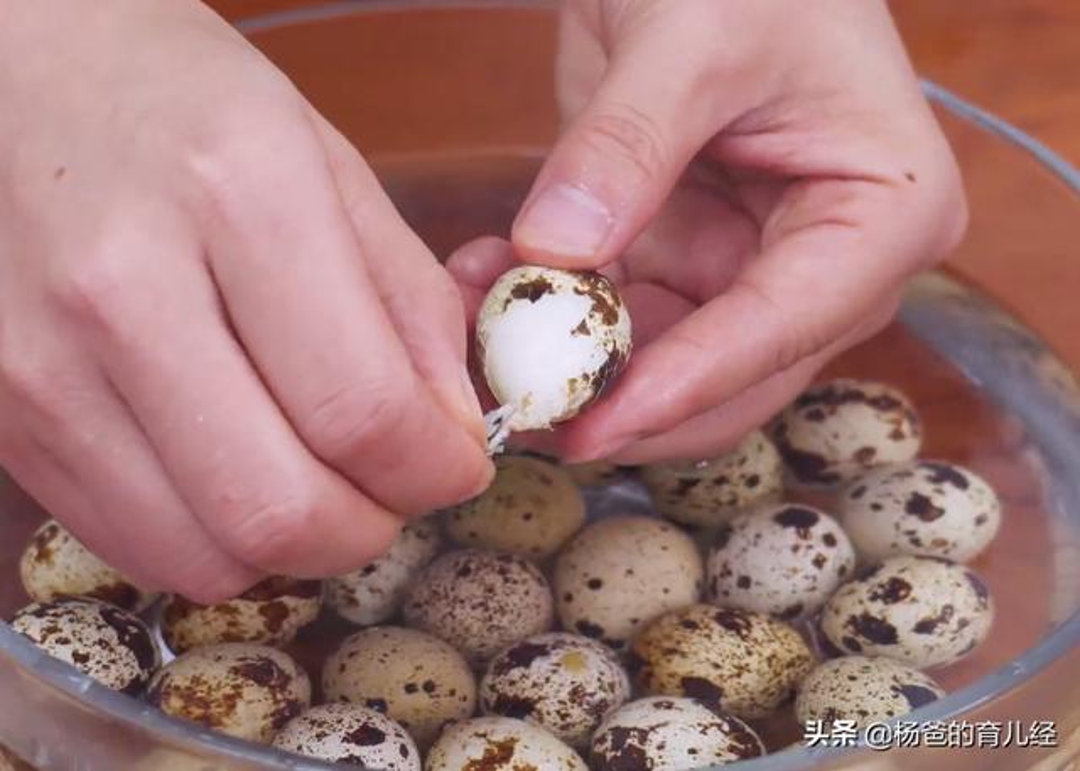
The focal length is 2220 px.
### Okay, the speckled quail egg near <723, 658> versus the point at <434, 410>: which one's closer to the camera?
point at <434, 410>

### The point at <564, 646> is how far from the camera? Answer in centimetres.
39.6

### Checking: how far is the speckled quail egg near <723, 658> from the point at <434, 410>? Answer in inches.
3.7

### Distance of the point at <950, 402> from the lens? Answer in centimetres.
46.9

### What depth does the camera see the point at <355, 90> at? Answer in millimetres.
516

